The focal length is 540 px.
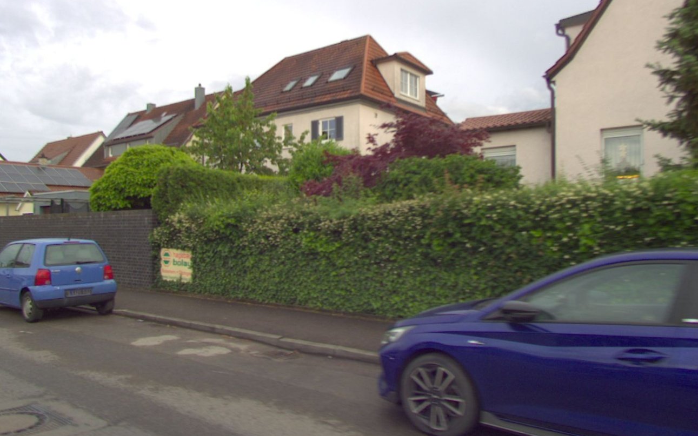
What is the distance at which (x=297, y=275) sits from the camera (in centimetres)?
981

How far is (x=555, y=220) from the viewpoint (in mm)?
7210

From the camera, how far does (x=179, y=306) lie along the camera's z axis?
10984 millimetres

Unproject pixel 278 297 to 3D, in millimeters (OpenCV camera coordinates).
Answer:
(-1355, 1473, 10120)

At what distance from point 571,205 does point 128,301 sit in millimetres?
8997

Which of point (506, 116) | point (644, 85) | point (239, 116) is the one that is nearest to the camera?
point (644, 85)

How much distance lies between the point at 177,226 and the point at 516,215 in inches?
290

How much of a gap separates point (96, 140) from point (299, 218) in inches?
2078

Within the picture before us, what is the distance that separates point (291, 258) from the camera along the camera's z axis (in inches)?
389

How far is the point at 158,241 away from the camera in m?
12.3

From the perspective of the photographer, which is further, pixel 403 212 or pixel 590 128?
pixel 590 128

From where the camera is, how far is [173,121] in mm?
42544

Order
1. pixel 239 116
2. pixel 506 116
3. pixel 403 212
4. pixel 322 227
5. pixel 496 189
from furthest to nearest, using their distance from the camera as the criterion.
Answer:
pixel 239 116
pixel 506 116
pixel 322 227
pixel 403 212
pixel 496 189

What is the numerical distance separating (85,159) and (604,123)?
52.4 meters

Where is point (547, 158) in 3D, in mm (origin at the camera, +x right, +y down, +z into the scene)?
(5501, -1629, 15747)

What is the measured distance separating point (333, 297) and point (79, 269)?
15.2ft

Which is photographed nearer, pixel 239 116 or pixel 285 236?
pixel 285 236

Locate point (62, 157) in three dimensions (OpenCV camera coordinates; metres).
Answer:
(-30.77, -6.36, 55.20)

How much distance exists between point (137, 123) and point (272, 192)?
127 ft

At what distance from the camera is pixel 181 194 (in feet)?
39.9

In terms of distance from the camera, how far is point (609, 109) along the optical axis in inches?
574

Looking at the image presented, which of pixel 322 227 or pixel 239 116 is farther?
pixel 239 116

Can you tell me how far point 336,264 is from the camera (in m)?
9.33
